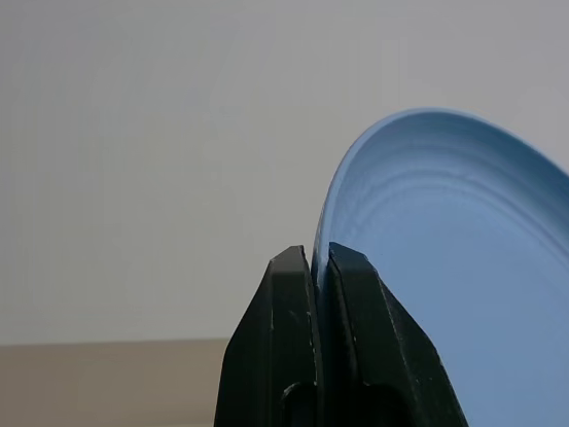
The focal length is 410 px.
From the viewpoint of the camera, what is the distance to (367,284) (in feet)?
0.25

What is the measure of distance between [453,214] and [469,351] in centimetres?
5.7

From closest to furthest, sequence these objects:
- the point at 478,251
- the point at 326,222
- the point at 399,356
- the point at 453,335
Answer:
the point at 399,356 → the point at 326,222 → the point at 453,335 → the point at 478,251

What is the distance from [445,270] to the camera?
6.05 inches

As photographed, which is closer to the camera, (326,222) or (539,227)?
(326,222)

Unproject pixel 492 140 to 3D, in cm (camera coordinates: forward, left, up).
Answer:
(18.3, -9.3, 3.3)

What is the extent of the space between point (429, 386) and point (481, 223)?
0.440ft

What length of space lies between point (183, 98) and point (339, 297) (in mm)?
452

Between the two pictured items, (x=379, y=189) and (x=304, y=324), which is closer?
(x=304, y=324)

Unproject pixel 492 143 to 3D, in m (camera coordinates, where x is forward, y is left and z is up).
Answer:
(0.183, -0.093, 0.031)

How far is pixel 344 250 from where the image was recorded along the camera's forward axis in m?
0.09

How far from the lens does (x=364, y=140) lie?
0.14 metres

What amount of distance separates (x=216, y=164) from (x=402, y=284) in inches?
14.99

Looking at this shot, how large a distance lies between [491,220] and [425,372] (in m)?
0.14

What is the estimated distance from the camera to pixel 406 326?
0.07 m

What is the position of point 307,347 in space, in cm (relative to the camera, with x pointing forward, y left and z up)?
(6.3, -0.4, -2.1)

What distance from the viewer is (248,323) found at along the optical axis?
69 mm

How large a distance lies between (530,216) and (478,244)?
0.04 meters

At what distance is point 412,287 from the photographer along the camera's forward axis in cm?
14.1

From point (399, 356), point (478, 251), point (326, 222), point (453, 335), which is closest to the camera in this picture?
point (399, 356)

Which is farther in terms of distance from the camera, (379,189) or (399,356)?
(379,189)

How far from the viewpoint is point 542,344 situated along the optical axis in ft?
0.54

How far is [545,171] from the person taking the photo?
192 mm
